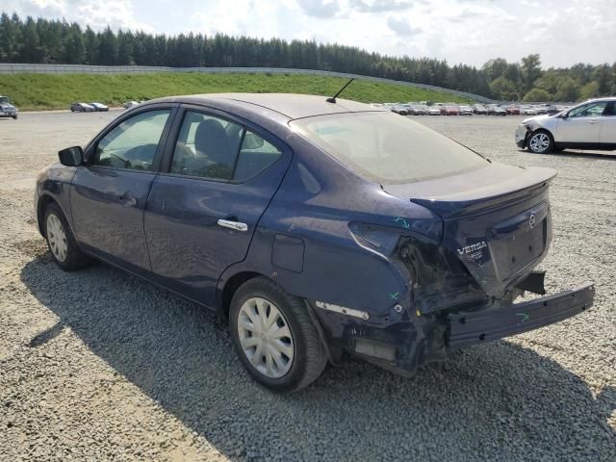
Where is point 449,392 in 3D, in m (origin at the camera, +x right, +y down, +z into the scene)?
(0.84, 0.96, 3.02)

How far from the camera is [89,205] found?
14.0 feet

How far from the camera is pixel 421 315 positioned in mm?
2426

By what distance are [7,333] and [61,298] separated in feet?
2.04

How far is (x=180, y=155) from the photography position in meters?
3.57

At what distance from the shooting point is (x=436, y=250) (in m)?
2.41

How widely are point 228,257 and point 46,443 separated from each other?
136 cm

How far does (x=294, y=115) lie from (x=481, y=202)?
1.34 m

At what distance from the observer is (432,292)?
8.04 feet

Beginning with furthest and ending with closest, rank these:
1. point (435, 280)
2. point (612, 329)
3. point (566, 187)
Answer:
point (566, 187), point (612, 329), point (435, 280)

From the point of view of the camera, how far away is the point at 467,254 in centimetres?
247

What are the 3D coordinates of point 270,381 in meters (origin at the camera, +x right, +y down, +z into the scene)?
(-0.22, 0.89, 2.98)

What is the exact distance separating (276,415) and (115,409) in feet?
3.03

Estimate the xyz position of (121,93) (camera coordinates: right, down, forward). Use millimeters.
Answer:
(-29332, -21601, 79625)

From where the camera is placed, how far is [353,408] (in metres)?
2.89

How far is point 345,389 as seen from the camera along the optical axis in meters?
3.07

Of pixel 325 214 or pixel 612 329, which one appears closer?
pixel 325 214

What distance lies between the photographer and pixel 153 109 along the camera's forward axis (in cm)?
390

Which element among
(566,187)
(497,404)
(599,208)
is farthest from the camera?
(566,187)

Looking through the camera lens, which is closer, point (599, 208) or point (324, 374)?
point (324, 374)

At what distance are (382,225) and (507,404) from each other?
4.46 feet

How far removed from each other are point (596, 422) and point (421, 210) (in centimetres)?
156

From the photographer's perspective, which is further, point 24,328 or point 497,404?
point 24,328
